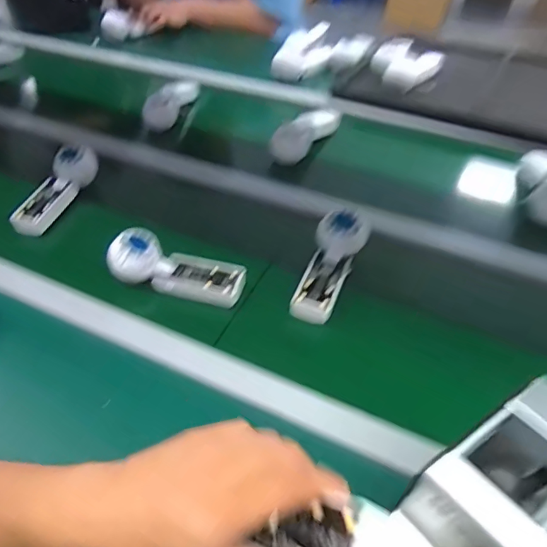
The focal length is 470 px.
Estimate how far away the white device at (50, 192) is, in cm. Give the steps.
Endpoints: (88, 147), (24, 235)
Actual span ≈ 16.5 cm
Span in the image = √((88 - 24)² + (235 - 147)²) = 109 px
Depth = focal length × actual span / span in the image = 470 × 16.5 / 109 = 71.1 cm
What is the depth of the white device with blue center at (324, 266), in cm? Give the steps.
Endpoints: (353, 210), (299, 319)
Actual span ≈ 15.3 cm
Span in the image = √((353 - 299)² + (319 - 210)²) = 122 px
Depth = focal length × actual span / span in the image = 470 × 15.3 / 122 = 58.9 cm
